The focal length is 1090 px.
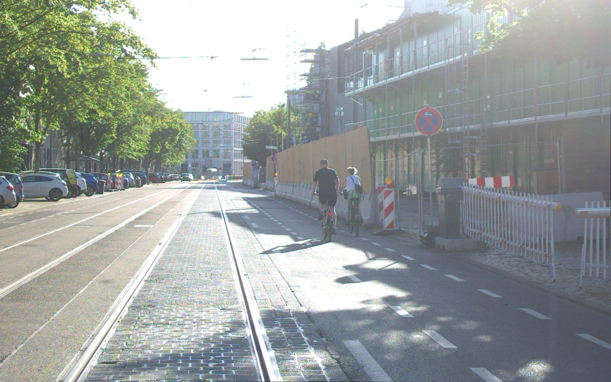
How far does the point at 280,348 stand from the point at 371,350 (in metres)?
0.83

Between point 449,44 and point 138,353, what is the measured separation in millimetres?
42806

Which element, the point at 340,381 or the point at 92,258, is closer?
the point at 340,381

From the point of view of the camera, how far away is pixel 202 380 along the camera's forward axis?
26.7 ft

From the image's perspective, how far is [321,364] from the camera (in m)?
8.97

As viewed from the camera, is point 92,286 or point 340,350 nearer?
point 340,350

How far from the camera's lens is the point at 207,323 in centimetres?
1107

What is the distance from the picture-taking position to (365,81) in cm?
6268

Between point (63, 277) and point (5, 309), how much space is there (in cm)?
355

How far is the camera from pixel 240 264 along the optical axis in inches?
711

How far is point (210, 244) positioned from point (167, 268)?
566 cm

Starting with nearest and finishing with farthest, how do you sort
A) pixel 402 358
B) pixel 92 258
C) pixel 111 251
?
pixel 402 358, pixel 92 258, pixel 111 251

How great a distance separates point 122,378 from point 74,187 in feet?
176

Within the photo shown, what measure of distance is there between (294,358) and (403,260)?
420 inches

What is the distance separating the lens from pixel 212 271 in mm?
16649

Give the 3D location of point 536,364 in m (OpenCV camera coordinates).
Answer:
(1.93, 1.46, 9.00)

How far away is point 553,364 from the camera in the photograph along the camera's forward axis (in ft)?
29.7

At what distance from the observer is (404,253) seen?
20823 mm

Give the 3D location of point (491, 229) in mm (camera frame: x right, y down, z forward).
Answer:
(3350, 745, 19410)

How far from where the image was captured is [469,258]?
20.2 meters

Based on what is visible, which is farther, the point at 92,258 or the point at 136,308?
the point at 92,258

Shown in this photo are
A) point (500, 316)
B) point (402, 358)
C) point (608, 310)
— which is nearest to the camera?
point (402, 358)

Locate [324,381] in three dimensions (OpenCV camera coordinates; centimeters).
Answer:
(15, 145, 817)
